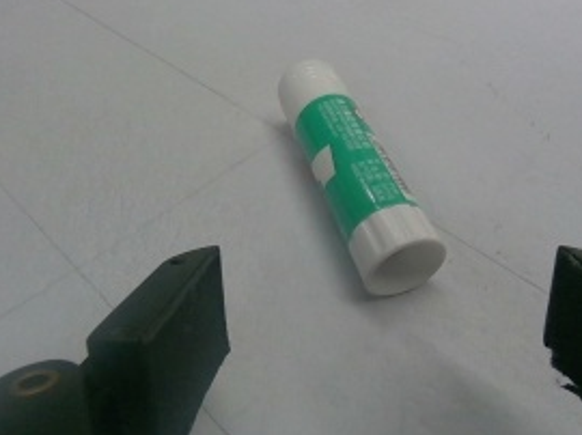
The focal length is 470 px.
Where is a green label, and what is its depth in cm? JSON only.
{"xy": [356, 173], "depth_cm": 14.3}
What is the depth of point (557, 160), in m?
0.184
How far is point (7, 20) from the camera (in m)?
0.253
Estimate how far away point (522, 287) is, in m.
0.149
